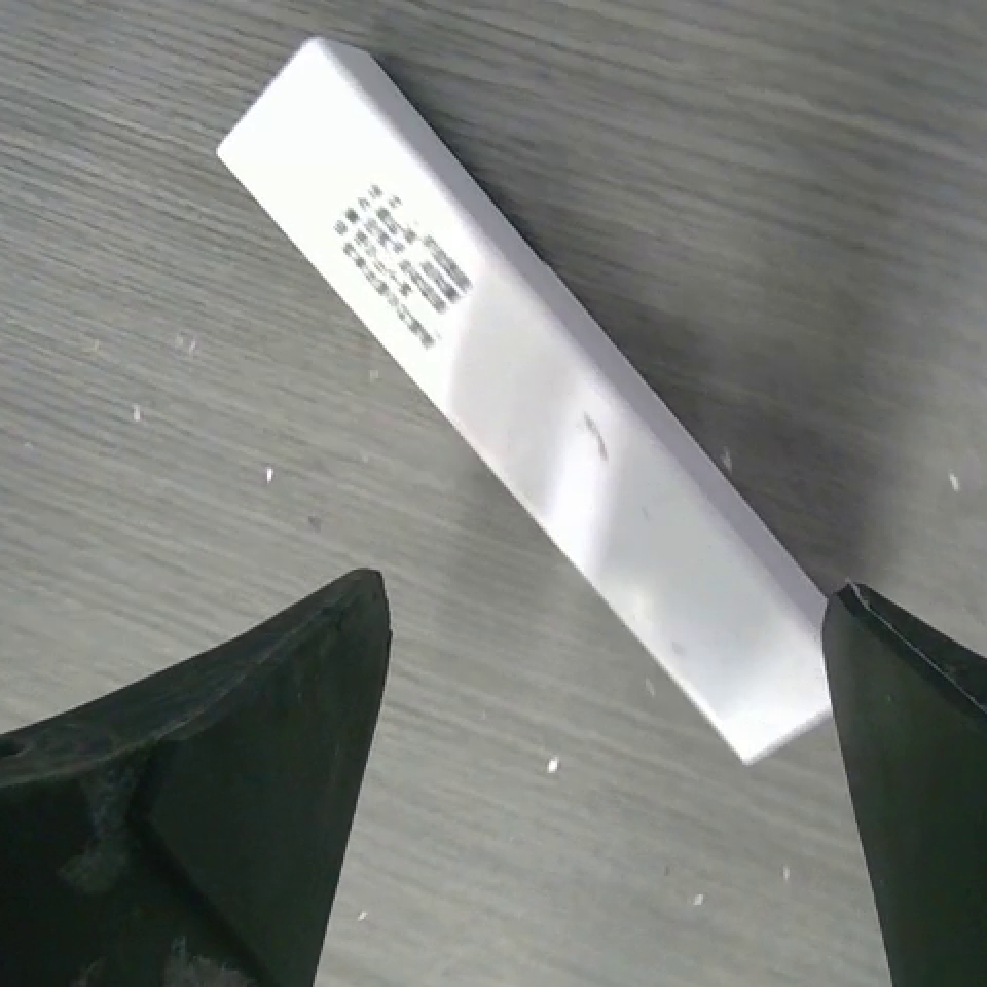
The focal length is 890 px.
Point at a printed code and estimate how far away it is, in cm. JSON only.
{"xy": [414, 272], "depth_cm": 15.7}
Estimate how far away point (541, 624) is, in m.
0.202
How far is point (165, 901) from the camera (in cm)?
7.6
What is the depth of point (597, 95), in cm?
16.6
